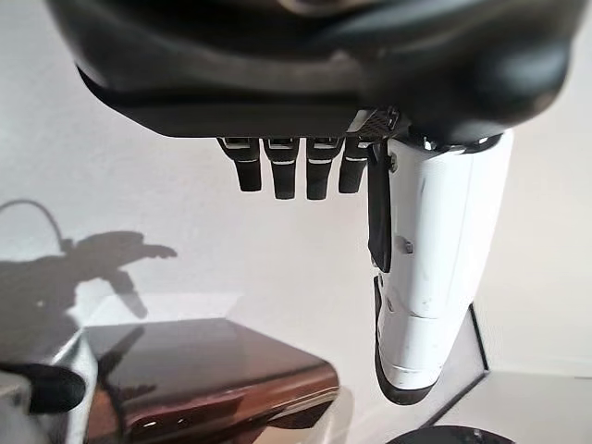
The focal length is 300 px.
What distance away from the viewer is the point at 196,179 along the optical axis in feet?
1.975

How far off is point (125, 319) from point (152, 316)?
0.133 feet

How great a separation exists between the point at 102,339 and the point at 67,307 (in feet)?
0.232

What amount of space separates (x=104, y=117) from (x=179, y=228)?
0.749 ft

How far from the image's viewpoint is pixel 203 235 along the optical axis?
1.954 feet

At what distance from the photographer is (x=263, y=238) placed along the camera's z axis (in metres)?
0.676

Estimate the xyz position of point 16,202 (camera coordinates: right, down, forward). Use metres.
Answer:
(-0.422, -0.022, 0.438)

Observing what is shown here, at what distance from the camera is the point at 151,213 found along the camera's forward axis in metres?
0.545

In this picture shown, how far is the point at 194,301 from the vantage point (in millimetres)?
568

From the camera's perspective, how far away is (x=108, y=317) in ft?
1.589

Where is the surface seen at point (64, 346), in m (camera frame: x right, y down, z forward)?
(-0.356, 0.192, 0.444)

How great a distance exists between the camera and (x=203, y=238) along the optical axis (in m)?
0.596

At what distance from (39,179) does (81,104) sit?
14.4cm

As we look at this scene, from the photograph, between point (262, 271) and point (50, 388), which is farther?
point (262, 271)

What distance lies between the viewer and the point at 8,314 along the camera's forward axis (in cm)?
41.5

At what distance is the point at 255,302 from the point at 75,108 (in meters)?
0.479

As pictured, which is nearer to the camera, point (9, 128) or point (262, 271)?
point (9, 128)

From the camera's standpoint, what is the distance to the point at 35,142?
0.461 m

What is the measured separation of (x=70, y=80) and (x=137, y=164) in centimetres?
16.4

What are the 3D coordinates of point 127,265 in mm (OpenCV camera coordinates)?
(-301, 81, 511)
